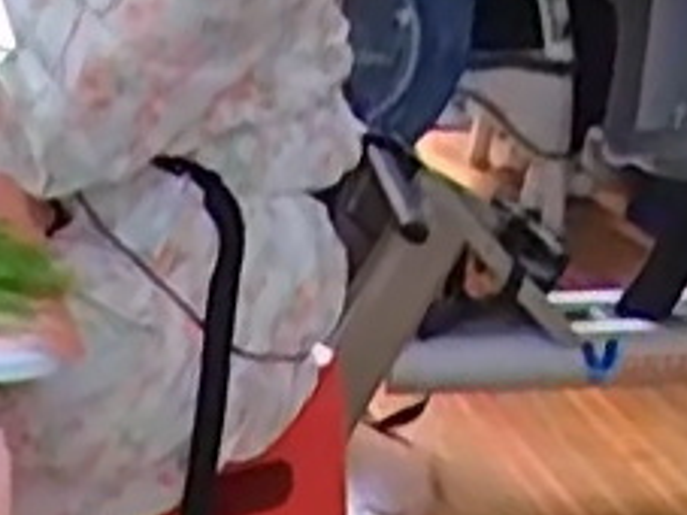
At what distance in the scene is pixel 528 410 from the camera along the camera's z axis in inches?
107.05

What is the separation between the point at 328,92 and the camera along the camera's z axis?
5.151ft

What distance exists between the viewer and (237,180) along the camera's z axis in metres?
1.548

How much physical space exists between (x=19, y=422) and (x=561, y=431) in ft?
4.892

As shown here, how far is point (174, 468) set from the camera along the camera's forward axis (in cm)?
152.1

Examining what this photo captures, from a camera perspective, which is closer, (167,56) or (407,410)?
(167,56)

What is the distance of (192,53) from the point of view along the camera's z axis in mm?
1357

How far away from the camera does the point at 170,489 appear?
1.528 metres

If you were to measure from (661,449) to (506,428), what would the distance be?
1.020ft

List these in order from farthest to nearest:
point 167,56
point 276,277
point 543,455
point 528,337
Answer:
point 543,455 → point 528,337 → point 276,277 → point 167,56

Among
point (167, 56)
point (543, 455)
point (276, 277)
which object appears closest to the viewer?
point (167, 56)

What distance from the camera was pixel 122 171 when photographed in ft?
4.700

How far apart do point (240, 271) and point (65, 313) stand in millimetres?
474

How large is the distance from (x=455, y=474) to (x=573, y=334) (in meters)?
0.361

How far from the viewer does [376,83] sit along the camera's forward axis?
9.734 feet

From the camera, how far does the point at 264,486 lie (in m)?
1.659

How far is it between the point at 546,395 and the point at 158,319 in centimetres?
130.9

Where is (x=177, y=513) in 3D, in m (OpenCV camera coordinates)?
(-0.150, 0.231, 1.547)

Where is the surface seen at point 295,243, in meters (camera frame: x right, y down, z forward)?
(-0.044, -0.012, 1.568)

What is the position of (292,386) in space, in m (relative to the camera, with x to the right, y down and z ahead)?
(-0.048, 0.120, 1.614)

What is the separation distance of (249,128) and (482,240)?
3.153ft

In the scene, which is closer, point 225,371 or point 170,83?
point 170,83
